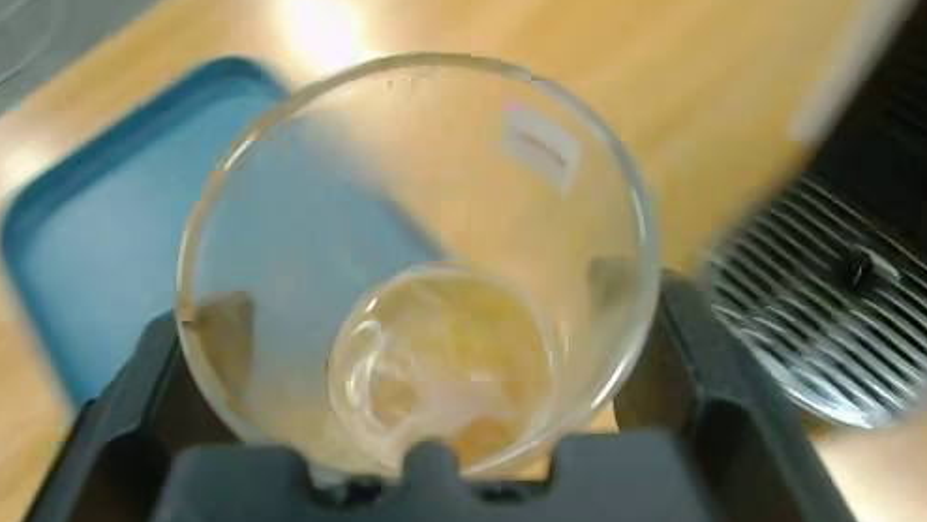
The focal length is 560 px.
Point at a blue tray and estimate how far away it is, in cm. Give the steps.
Location: (92, 233)
Edge pixels: (33, 324), (252, 62)
Apparent size = sqrt((252 - 33)**2 + (324 - 62)**2) = 341 px
Actual size ~ 17.1 cm
Depth = focal length * actual size / apparent size = 560 * 17.1 / 341 = 28.1 cm
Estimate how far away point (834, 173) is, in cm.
20.3
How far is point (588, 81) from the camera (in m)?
0.271
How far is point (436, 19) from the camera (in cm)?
29.8
